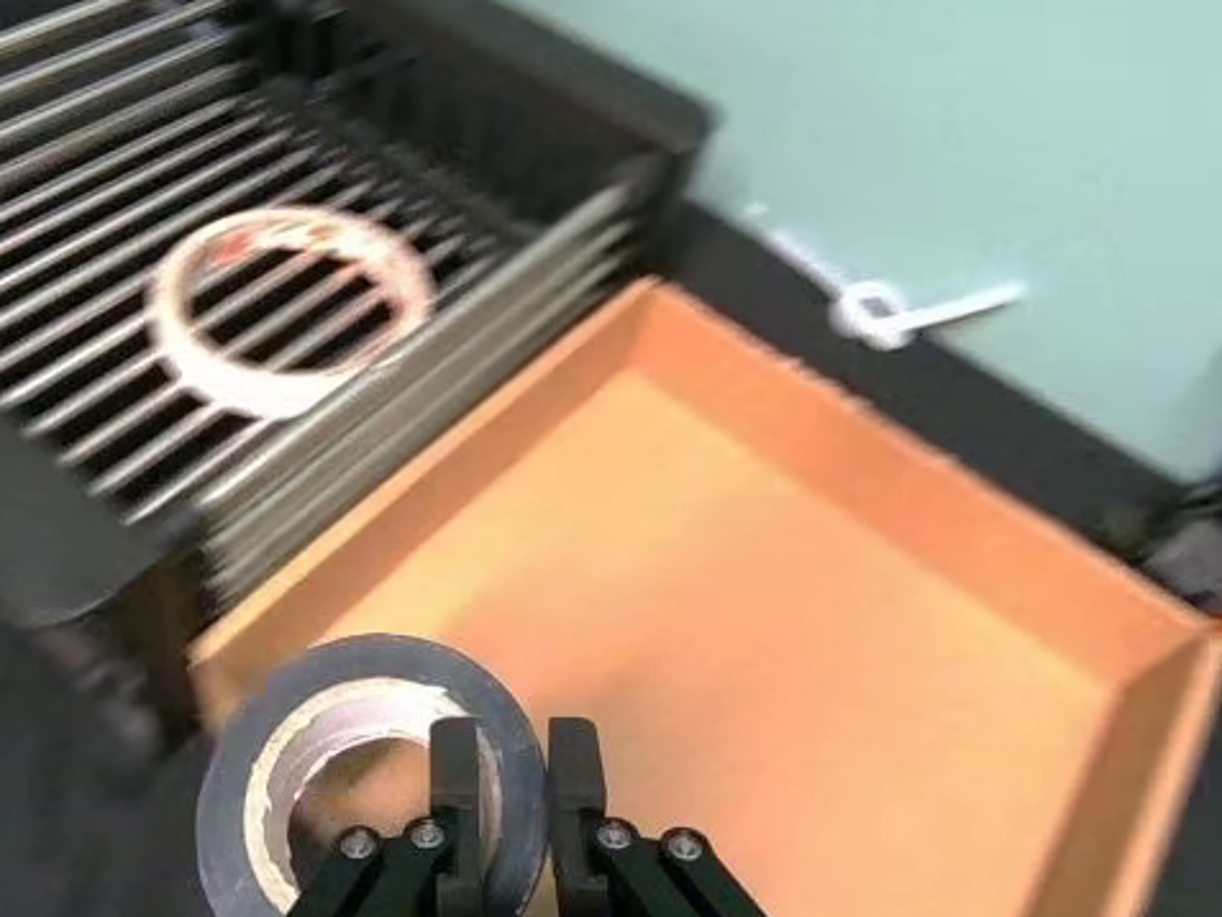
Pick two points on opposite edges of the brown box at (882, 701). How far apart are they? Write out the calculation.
True span ≈ 20.7 cm
Edge pixels: (396, 482), (1171, 832)
Span in pixels = √((1171 − 396)² + (832 − 482)²) = 850 px
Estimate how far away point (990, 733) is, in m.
0.291
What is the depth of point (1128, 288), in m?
0.339
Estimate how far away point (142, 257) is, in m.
0.373
